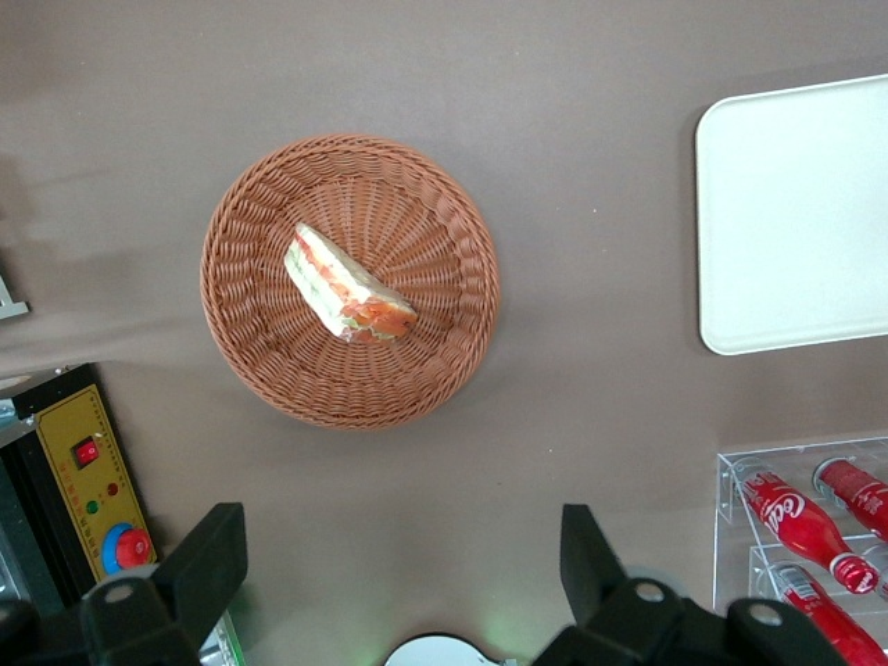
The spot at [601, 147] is zero centimetres above the table.
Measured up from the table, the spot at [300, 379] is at three centimetres.
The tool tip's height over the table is forty-three centimetres.
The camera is fifty-seven centimetres above the table.
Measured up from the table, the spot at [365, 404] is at four centimetres.
